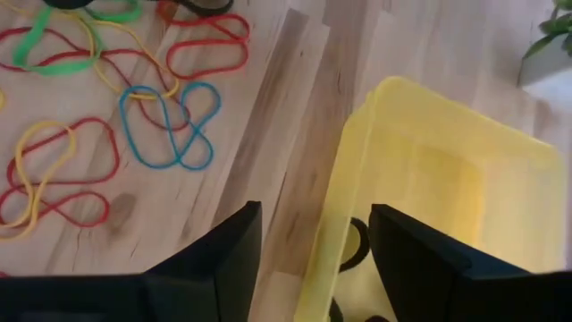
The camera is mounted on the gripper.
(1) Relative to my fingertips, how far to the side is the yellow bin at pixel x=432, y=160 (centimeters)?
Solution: right: 12.9
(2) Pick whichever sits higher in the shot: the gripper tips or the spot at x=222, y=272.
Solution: the gripper tips
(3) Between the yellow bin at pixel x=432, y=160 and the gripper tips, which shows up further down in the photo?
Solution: the gripper tips
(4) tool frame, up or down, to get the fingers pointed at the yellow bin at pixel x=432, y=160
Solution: down
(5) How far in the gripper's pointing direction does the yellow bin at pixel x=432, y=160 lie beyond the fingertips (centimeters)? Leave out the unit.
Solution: 17.3
